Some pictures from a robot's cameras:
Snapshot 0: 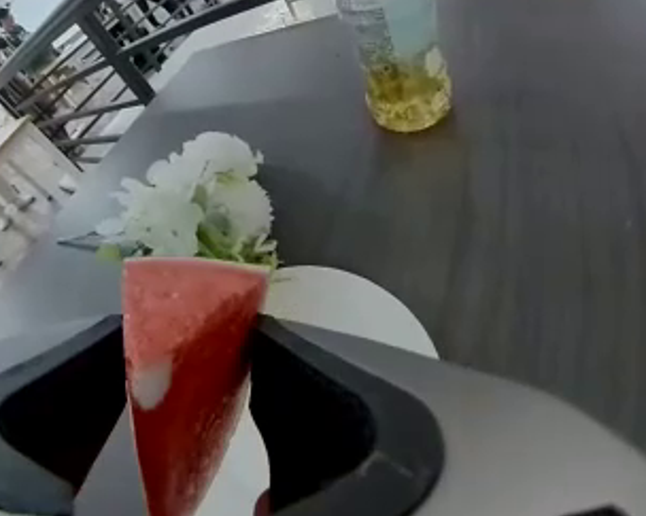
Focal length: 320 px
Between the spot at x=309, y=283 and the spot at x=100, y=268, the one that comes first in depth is the spot at x=309, y=283.
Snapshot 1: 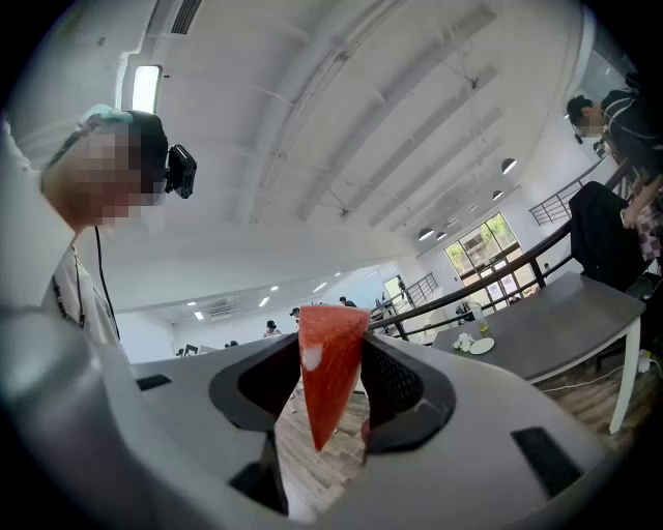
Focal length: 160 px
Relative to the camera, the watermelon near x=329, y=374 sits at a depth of seven centimetres.
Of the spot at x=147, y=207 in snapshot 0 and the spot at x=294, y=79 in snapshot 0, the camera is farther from the spot at x=294, y=79 in snapshot 0.
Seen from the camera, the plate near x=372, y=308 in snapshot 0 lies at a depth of eighteen centimetres.
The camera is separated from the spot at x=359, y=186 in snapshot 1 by three hundred sixty-two centimetres.
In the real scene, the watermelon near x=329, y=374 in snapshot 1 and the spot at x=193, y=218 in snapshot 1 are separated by three hundred thirteen centimetres, point to point.
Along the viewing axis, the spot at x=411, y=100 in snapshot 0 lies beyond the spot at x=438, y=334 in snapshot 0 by four centimetres.
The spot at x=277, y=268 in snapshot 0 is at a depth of twenty-two centimetres.
